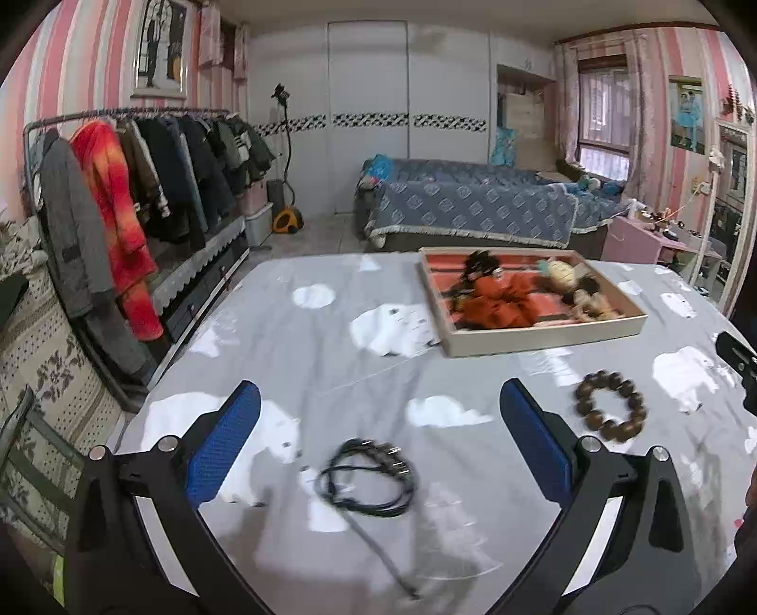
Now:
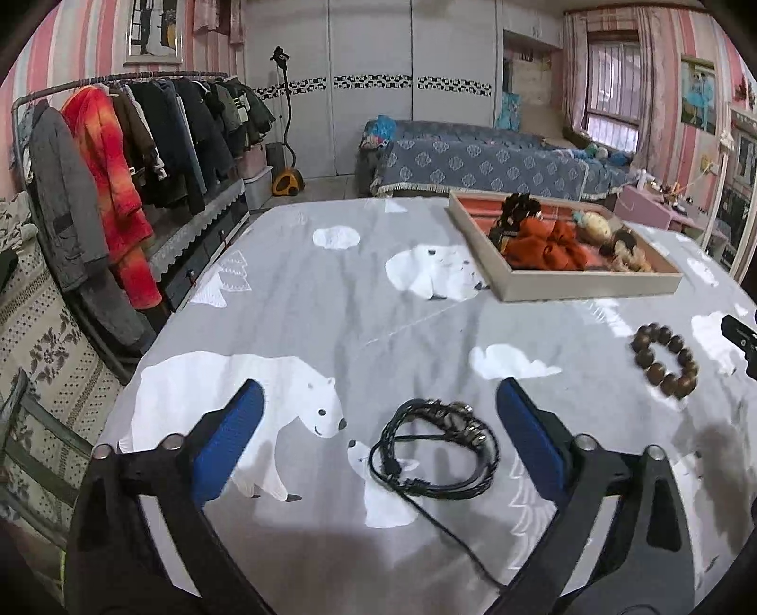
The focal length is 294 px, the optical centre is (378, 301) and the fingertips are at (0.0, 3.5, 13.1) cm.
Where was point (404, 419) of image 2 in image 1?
[346, 454]
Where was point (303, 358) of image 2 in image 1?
[275, 402]
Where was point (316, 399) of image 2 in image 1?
[282, 434]
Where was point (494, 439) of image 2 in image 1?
[415, 473]
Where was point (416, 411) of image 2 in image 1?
[356, 448]
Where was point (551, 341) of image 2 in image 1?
[489, 393]
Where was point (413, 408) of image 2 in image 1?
[353, 445]
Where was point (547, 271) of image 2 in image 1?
[490, 330]
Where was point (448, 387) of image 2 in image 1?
[385, 431]
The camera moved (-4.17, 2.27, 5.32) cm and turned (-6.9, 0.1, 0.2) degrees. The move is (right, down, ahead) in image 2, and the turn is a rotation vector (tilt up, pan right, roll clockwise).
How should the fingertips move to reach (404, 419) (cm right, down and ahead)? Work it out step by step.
Match in image 1: (346, 454)
Lens distortion: too large to triangulate
Estimated depth ~ 17.1 cm
Right of the camera ~ 1.6 cm
Down from the camera ~ 7.3 cm
From the fingertips = (right, down, depth) - fingertips = (1.6, 7.3, 17.1) - (0.0, 3.5, 13.1) = (1.6, 3.8, 4.0) cm
Would closing now pinch that exact spot? no
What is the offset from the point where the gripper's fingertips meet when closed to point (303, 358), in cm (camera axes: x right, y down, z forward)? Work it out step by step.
Match in image 1: (275, 402)
Lens distortion: too large to triangulate
Estimated depth ~ 21.1 cm
Right of the camera ~ -5.6 cm
Down from the camera ~ 4.3 cm
From the fingertips = (right, down, depth) - fingertips = (-5.6, 4.3, 21.1) - (0.0, 3.5, 13.1) = (-5.6, 0.8, 8.0) cm
Would closing now pinch that exact spot? no
